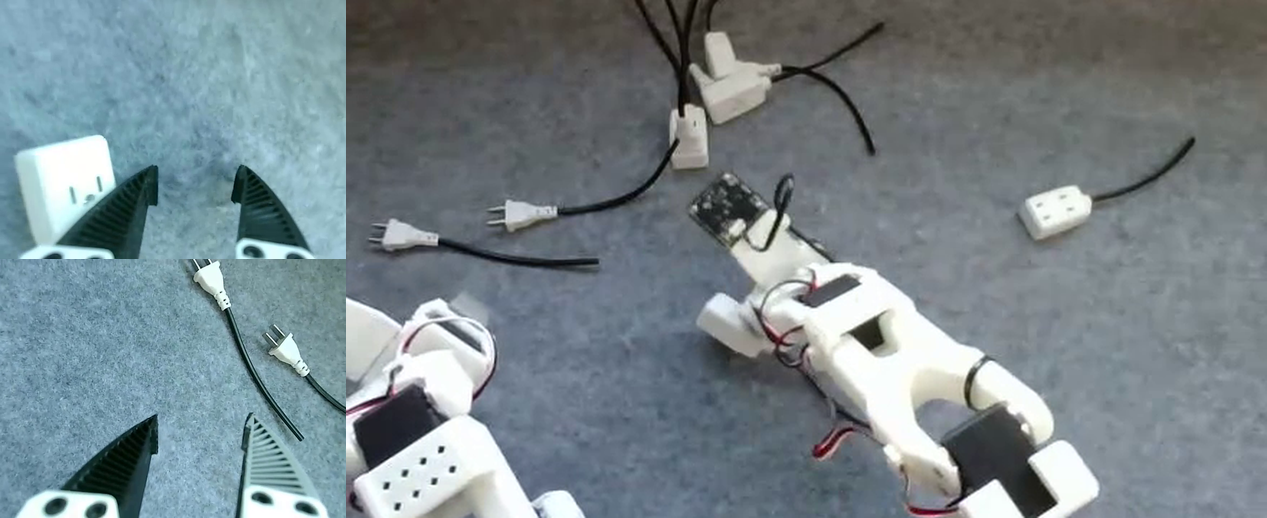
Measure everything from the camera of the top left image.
Query: More than 40 mm between the camera and the white outlet socket located at column 65, row 184?
Result: Yep
Query: In this picture, how far from the camera is the spot at column 117, row 201 in millimetres?
Result: 96 mm
Query: Judge whether the spot at column 256, row 121 lies more than 320 mm away from the camera.
Result: Nope
Query: Depth of the spot at column 5, row 54 from the viewer in millimetres?
Result: 115 mm
Query: Report the depth value at the spot at column 53, row 21. Measure in millimetres.
Result: 120 mm
Query: At what distance from the camera does the spot at column 53, row 61 appear in millimetres?
Result: 119 mm
Query: Say the depth of the spot at column 270, row 142. Measure in millimetres.
Result: 136 mm
